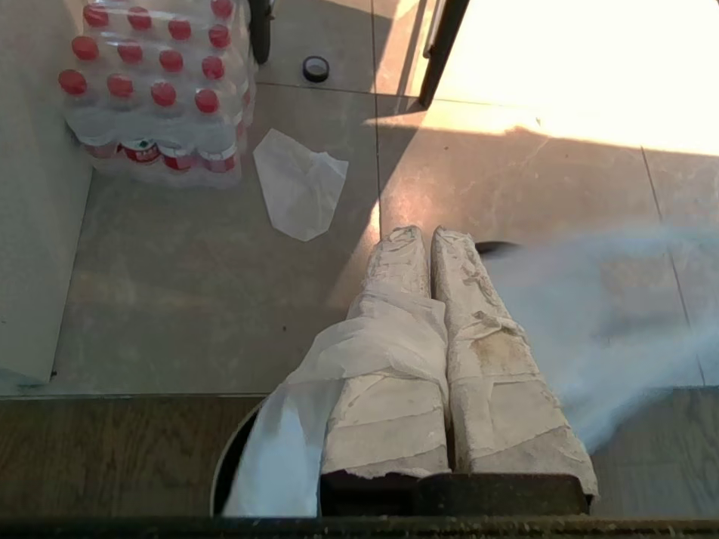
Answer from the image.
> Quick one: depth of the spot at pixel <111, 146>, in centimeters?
81.4 centimeters.
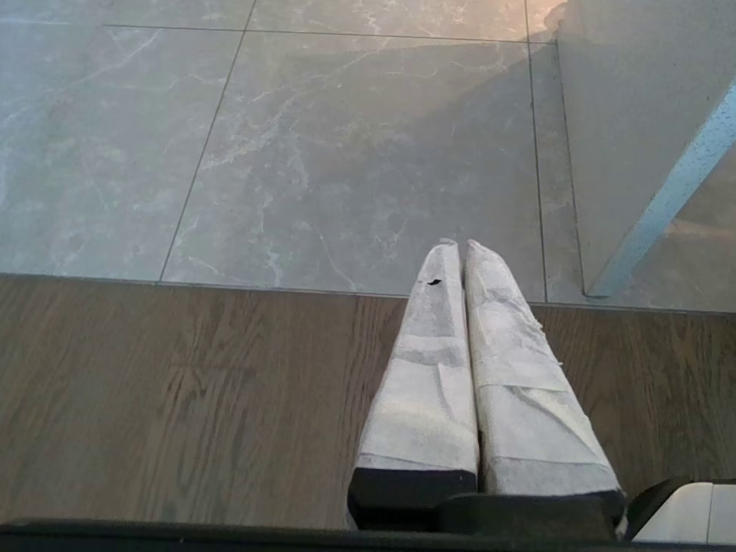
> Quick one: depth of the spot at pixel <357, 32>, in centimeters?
111.3 centimeters.
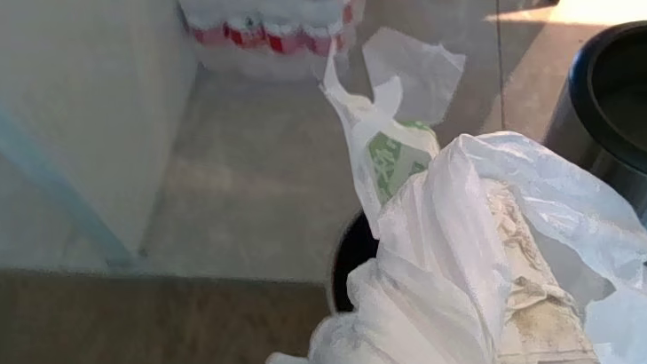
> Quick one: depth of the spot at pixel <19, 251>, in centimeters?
87.8 centimeters.
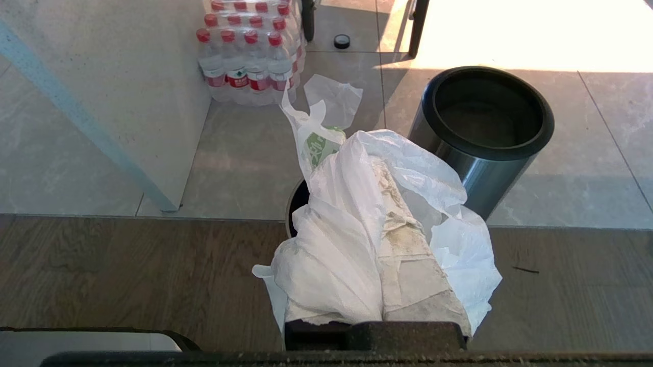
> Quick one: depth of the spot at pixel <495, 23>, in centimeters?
118.2 centimeters.
